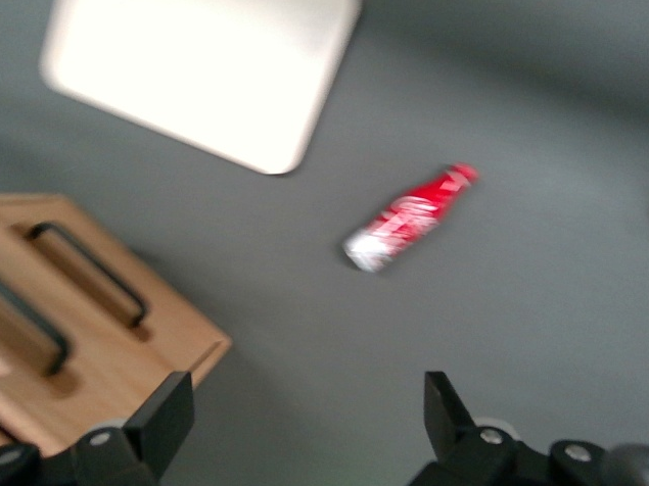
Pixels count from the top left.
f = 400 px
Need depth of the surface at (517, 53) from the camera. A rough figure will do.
0.51 meters
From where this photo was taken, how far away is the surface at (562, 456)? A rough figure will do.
0.09 meters
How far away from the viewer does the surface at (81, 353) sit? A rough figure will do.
0.36 meters
